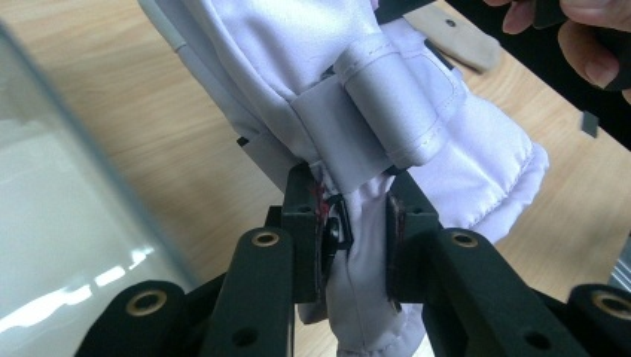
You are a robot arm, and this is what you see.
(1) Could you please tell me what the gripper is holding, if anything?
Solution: A pale lilac-grey fabric item
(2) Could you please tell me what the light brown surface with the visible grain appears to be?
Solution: A wood-grain tabletop or floor
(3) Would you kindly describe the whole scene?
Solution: A black gripper with brass-coloured rings at its joints is closed around a pale, shiny fabric item with grey bands, above a light wood-grain surface. Part of a person's hand is visible at the upper right, near a beige item and some black objects. On the left there is a pale, glossy surface reflecting light.
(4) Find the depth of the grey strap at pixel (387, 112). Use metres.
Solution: About 0.077 metres.
